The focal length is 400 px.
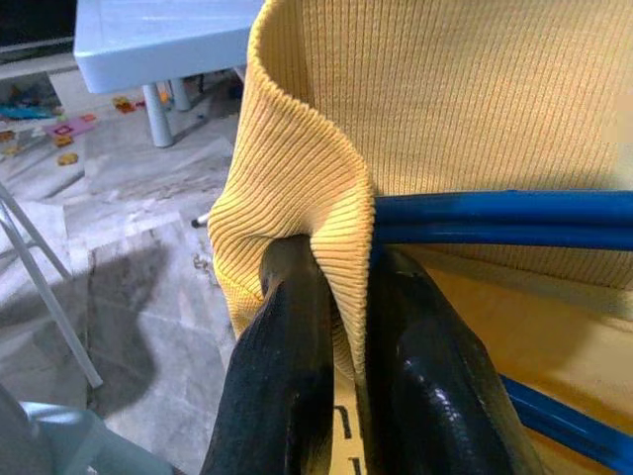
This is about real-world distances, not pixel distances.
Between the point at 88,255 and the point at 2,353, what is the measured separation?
330mm

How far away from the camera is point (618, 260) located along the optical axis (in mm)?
91

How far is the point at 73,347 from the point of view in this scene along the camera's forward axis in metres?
0.85

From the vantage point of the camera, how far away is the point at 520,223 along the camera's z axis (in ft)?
0.24

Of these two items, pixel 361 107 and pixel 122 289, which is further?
pixel 122 289

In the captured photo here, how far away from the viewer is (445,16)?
0.271 ft

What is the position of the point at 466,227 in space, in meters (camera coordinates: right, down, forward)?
(0.029, -0.002, 0.079)

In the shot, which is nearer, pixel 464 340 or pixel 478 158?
pixel 464 340

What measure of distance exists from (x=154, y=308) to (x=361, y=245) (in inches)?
42.43

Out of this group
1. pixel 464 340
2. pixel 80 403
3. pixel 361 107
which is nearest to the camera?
pixel 464 340

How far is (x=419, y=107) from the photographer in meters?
0.10

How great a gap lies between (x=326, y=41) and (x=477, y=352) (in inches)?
2.51

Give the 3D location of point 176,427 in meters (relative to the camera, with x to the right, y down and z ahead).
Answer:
(-0.295, 0.389, 0.821)

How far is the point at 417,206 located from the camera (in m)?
0.08

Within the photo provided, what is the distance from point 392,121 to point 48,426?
66.1cm

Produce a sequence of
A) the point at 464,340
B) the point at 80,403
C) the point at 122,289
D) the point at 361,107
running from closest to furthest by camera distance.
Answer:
the point at 464,340
the point at 361,107
the point at 80,403
the point at 122,289

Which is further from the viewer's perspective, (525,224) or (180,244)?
(180,244)

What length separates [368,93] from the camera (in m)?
0.09

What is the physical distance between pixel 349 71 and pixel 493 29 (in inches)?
1.25

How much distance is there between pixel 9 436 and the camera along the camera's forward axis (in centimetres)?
45.6

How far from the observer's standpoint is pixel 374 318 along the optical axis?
0.07 m

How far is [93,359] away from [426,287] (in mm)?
1059

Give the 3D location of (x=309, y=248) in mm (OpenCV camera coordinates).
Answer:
(-2, 2, 82)
